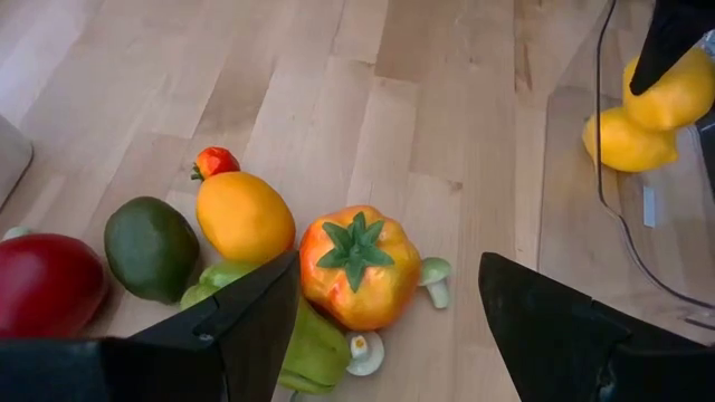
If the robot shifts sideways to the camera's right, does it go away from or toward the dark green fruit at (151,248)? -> Away from
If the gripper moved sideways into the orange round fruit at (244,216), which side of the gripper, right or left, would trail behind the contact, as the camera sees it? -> Right
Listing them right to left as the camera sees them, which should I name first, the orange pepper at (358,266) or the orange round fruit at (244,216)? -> The orange pepper
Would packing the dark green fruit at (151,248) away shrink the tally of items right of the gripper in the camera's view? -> No
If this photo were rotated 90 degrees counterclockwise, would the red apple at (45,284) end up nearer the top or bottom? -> Bottom
